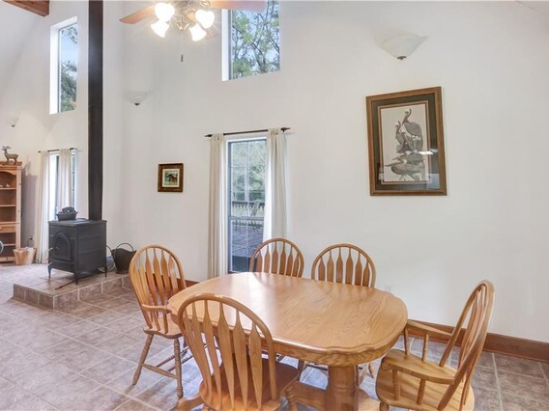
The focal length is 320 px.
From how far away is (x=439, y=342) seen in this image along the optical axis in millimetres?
3127

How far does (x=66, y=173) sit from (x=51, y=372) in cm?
416

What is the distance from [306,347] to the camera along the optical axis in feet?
4.70

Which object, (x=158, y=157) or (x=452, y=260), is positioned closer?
(x=452, y=260)

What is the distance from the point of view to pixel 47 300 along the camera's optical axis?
3.85 metres

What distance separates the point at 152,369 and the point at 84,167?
4457 millimetres

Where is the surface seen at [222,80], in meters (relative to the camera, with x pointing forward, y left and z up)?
(4.32, 0.70, 1.69)

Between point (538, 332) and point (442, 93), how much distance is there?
230cm

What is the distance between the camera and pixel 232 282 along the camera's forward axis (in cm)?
244

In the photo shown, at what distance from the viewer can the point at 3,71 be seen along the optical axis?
6554 mm

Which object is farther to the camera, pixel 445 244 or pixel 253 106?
pixel 253 106

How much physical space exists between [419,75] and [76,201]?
18.6ft

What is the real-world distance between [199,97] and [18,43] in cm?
489

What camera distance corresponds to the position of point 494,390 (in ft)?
7.75

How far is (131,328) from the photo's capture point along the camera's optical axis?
333 centimetres

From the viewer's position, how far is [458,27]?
120 inches

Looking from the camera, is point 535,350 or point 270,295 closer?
point 270,295

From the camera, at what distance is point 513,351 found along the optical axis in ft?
9.43

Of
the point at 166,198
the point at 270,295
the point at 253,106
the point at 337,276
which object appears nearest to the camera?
the point at 270,295

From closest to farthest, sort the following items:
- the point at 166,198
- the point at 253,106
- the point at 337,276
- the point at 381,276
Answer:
the point at 337,276 → the point at 381,276 → the point at 253,106 → the point at 166,198

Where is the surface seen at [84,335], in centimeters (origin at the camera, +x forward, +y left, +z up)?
(314, 189, -129)

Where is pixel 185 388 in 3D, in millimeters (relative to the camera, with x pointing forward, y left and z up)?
(2301, 647, -1322)

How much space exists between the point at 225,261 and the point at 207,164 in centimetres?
137
